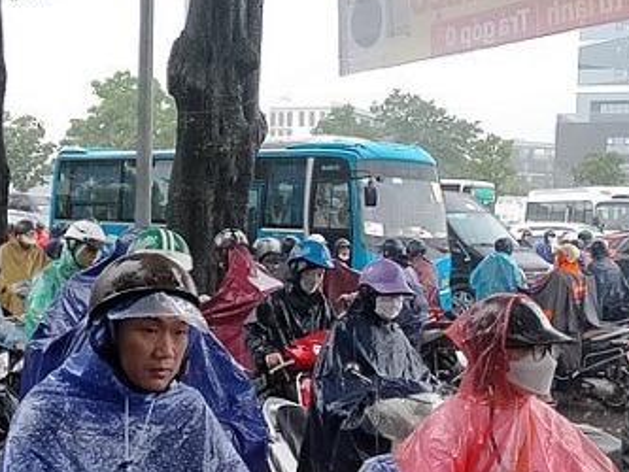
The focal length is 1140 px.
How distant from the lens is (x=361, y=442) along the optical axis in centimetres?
538

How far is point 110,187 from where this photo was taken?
58.8ft

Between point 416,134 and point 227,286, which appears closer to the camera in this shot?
point 227,286

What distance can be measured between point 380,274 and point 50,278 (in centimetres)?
277

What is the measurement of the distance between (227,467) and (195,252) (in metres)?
5.66

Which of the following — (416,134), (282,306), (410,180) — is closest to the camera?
(282,306)

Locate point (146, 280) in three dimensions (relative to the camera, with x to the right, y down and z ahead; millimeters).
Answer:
(-368, 97, 2459)

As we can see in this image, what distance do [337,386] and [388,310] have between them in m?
0.45

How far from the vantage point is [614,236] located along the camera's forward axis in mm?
21199

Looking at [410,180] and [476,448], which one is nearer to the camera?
[476,448]

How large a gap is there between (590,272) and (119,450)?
37.1 ft

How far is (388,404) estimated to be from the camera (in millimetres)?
5058

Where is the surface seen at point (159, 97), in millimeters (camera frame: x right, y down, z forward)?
(-6696, -5960, 48744)

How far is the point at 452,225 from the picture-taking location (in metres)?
18.2

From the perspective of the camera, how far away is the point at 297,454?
5.87m

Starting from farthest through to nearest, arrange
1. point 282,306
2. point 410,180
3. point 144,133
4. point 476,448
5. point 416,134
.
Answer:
point 416,134 → point 410,180 → point 144,133 → point 282,306 → point 476,448

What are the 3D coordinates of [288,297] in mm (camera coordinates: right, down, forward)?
(-192, 431, 7948)

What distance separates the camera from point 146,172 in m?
9.14

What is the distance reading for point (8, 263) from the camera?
33.0ft

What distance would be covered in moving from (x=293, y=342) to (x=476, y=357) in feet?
15.1

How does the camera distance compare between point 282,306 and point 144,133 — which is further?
point 144,133

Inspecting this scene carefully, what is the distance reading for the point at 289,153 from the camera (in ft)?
52.1

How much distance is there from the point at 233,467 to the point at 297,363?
468 centimetres
